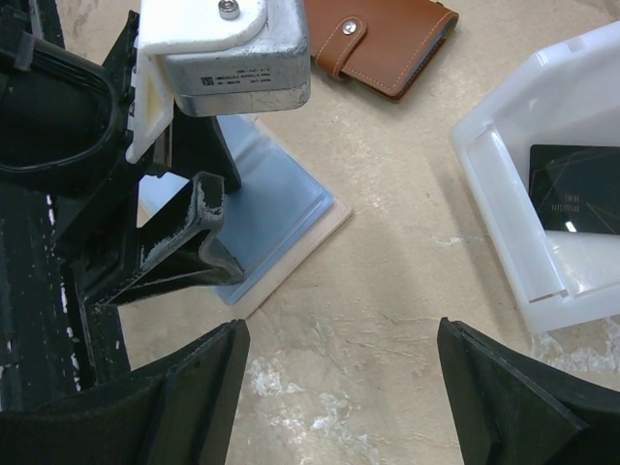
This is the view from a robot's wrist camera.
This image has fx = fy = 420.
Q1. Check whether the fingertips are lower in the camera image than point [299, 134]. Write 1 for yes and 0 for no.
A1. 1

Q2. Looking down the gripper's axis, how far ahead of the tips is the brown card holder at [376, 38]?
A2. around 20.4cm

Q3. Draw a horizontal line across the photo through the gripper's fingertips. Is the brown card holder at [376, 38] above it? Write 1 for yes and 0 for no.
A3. 1

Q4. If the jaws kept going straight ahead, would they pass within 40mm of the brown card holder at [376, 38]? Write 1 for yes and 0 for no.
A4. 1

